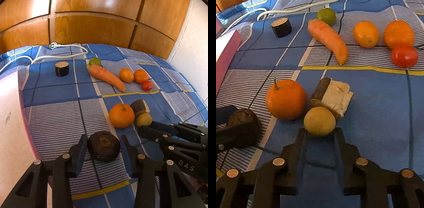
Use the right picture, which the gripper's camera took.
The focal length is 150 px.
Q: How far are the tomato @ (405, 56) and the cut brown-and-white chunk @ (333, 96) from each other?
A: 9.1 centimeters.
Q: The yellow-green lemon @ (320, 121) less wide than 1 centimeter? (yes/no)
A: No.
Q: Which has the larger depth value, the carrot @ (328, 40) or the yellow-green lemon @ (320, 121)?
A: The carrot.
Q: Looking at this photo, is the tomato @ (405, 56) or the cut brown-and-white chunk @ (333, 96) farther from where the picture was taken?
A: The tomato.
